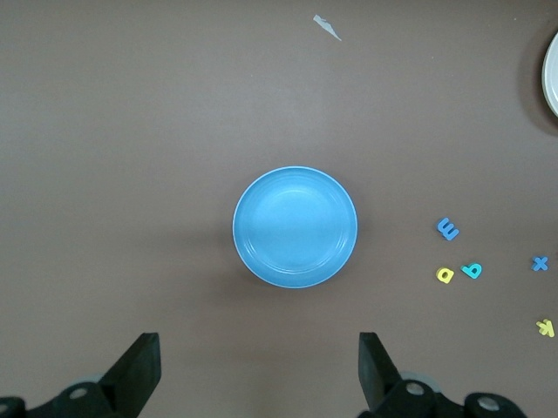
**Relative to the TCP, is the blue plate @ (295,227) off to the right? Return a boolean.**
true

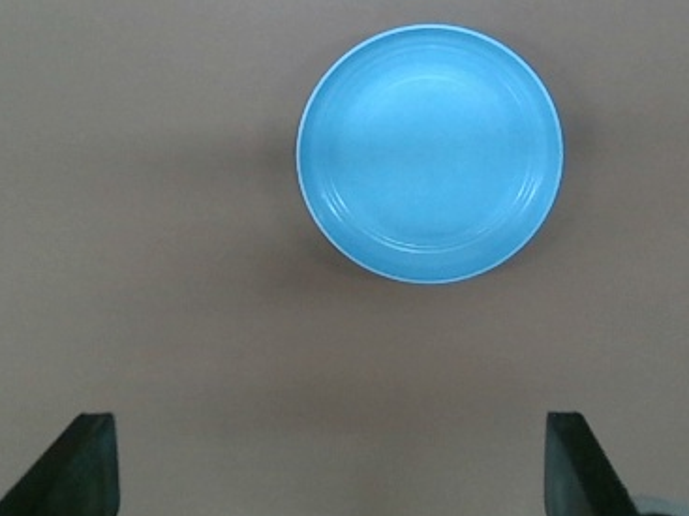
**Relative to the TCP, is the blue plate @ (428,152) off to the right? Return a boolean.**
true

